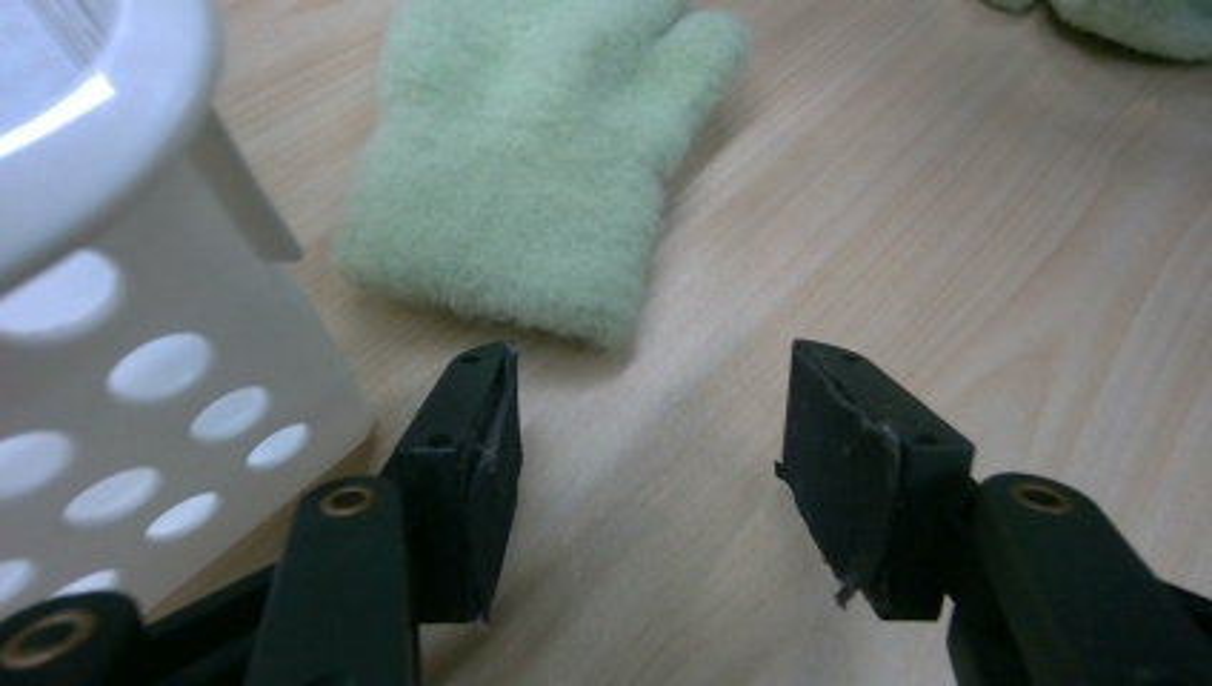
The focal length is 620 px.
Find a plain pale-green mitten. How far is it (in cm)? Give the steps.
Pixel: (553, 92)
Edges: (384, 111), (662, 179)
Span in the image = sqrt((662 - 384)^2 + (179 - 111)^2) = 286 px
Physical span: about 5.9 cm
Distance = focal length * physical span / span in the image = 620 * 5.9 / 286 = 12.8 cm
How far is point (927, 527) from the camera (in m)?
0.07
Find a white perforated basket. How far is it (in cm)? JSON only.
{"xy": [184, 407], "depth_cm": 7.0}
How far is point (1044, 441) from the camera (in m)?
0.12
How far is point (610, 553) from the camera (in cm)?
10.8
